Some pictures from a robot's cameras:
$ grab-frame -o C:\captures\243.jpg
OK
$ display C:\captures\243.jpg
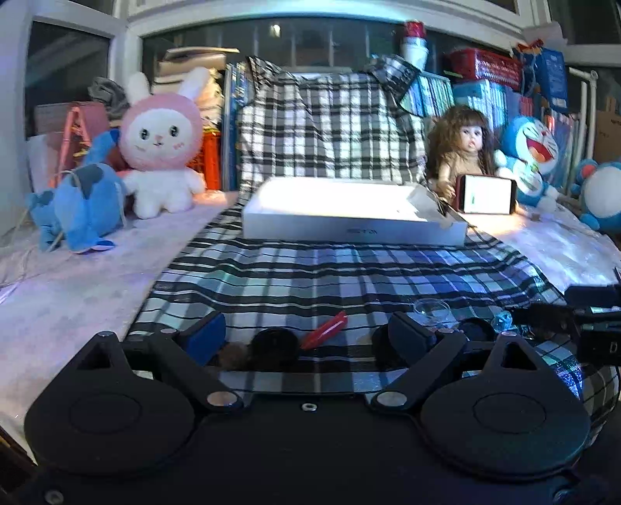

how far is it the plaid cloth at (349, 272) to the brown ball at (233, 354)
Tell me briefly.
About 15.3 centimetres apart.
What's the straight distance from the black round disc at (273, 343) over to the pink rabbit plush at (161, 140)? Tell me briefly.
About 42.0 centimetres.
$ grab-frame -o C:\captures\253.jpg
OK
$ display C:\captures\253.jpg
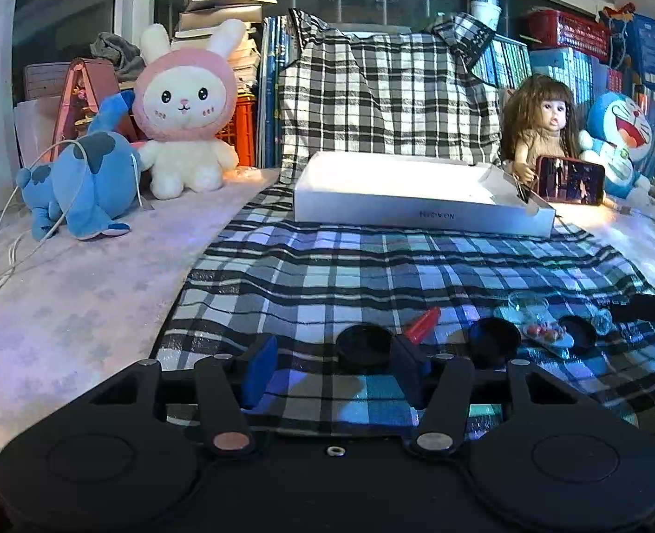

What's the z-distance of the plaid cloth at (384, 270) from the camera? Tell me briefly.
Depth: 28.0 centimetres.
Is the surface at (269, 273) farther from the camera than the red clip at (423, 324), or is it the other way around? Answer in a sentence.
The surface at (269, 273) is farther.
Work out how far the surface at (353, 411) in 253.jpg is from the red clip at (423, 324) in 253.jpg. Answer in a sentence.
The distance is about 7.5 centimetres.
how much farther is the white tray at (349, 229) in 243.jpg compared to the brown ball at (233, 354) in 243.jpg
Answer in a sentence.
The white tray at (349, 229) in 243.jpg sits 17.7 centimetres further back.
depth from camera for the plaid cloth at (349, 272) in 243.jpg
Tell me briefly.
Depth: 29.2 centimetres.
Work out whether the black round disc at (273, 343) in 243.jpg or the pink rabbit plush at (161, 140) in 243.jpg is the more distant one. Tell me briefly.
The pink rabbit plush, I'd say.
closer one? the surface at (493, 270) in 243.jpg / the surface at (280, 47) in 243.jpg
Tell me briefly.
Should be the surface at (493, 270) in 243.jpg.
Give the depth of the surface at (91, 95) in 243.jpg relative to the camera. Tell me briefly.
Roughly 52.8 centimetres.
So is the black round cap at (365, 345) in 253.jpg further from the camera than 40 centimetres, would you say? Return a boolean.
False
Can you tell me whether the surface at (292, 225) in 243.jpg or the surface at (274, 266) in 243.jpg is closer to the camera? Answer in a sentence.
I'd say the surface at (274, 266) in 243.jpg.
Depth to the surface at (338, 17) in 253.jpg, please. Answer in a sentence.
The camera is 74.2 centimetres from the surface at (338, 17) in 253.jpg.
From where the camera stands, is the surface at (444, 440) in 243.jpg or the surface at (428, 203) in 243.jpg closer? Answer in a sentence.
The surface at (444, 440) in 243.jpg is closer.
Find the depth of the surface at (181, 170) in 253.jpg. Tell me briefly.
48.7 centimetres from the camera.
